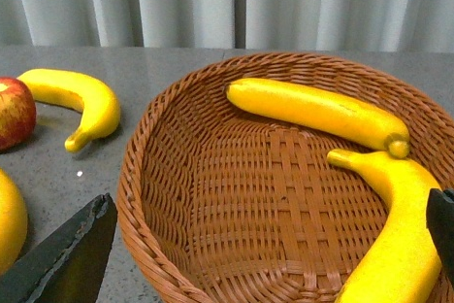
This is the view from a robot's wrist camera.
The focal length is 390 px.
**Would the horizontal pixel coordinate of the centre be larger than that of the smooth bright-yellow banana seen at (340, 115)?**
no

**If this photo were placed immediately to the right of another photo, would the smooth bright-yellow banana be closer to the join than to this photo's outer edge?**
no

